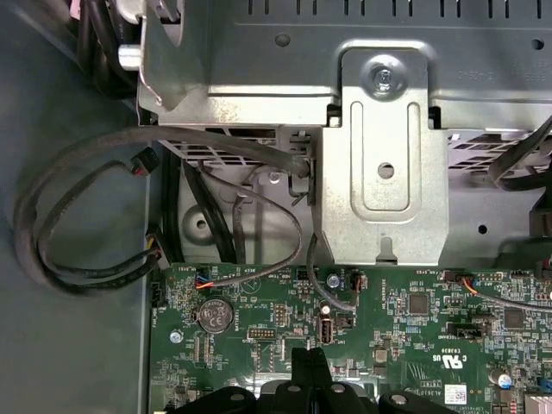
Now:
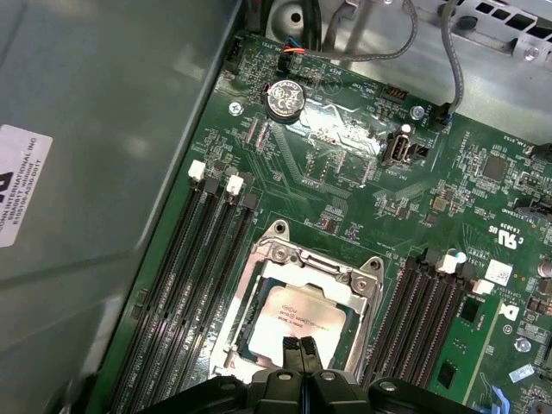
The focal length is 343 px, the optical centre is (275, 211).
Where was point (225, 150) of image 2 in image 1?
[180, 375]
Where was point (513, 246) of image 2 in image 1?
[459, 365]
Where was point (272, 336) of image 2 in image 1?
out of view
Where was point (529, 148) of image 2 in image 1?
[441, 274]
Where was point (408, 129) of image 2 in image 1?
[327, 309]
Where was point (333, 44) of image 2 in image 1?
[242, 233]
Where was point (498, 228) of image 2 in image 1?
[440, 355]
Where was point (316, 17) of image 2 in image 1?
[219, 218]
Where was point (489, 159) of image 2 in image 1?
[411, 297]
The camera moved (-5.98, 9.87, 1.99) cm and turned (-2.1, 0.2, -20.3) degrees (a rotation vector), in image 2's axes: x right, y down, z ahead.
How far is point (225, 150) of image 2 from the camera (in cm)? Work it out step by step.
In image 1: (180, 375)
Lens distortion: small
Corrected for the turn = (180, 375) rotated by (2.1, -0.2, 20.3) degrees = (132, 318)
Shift in y = 318 − 150 = 168 px
Pixels from centre = 318 − 211 = 107 px
Depth = (focal length × move down − pixels from centre × move ahead) ÷ shift = (343 × 9.87 − 107 × 1.99) ÷ 168 = (3385.41 − 212.93) ÷ 168 = 3172.48 ÷ 168 = 18.9 cm
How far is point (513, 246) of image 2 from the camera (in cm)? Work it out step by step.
In image 1: (459, 365)
Lens distortion: small
Corrected for the turn = (459, 365) rotated by (2.1, -0.2, 20.3) degrees = (393, 403)
Shift in y = 403 − 246 = 157 px
Pixels from centre = 403 − 211 = 192 px
Depth = (focal length × move down − pixels from centre × move ahead) ÷ shift = (343 × 9.87 − 192 × 1.99) ÷ 157 = (3385.41 − 382.08) ÷ 157 = 3003.33 ÷ 157 = 19.1 cm
